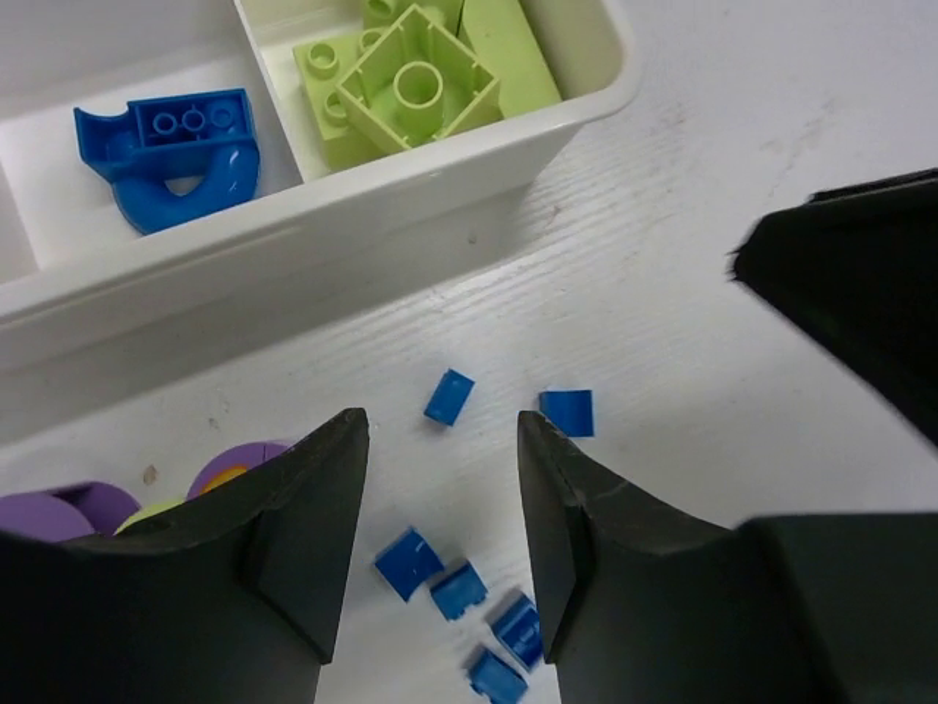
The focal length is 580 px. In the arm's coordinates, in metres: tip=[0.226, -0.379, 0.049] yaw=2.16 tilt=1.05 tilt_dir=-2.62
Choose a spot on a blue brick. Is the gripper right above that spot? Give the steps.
Blue brick: pixel (408, 563)
Going straight down, the gripper lands at: (440, 427)
Error right in the image ≈ -0.010 m
Error up in the image ≈ -0.042 m
Image right, in the arm's axes = (cos(yaw), sin(yaw)) = (cos(2.16), sin(2.16)) = (-0.556, 0.831)
Image up, in the arm's axes = (-sin(yaw), cos(yaw)) = (-0.831, -0.556)
Move = error right · image right + error up · image up = -0.010 · (-0.556, 0.831) + (-0.042) · (-0.831, -0.556) = (0.040, 0.015) m
New position = tip + move = (0.226, -0.379) + (0.040, 0.015) = (0.266, -0.364) m
Distance to move = √(0.040² + 0.015²) = 0.043 m
Lined up (within 0.02 m)? 0.043 ≥ 0.02, so no
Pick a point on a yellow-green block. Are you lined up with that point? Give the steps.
Yellow-green block: pixel (496, 33)
Going straight down, the gripper lands at: (440, 427)
Error right in the image ≈ 0.013 m
Error up in the image ≈ 0.114 m
Image right, in the arm's axes = (cos(yaw), sin(yaw)) = (cos(2.16), sin(2.16)) = (-0.556, 0.831)
Image up, in the arm's axes = (-sin(yaw), cos(yaw)) = (-0.831, -0.556)
Move = error right · image right + error up · image up = 0.013 · (-0.556, 0.831) + 0.114 · (-0.831, -0.556) = (-0.102, -0.053) m
New position = tip + move = (0.226, -0.379) + (-0.102, -0.053) = (0.124, -0.432) m
Distance to move = √((-0.102)² + (-0.053)²) = 0.115 m
Lined up (within 0.02 m)? 0.115 ≥ 0.02, so no
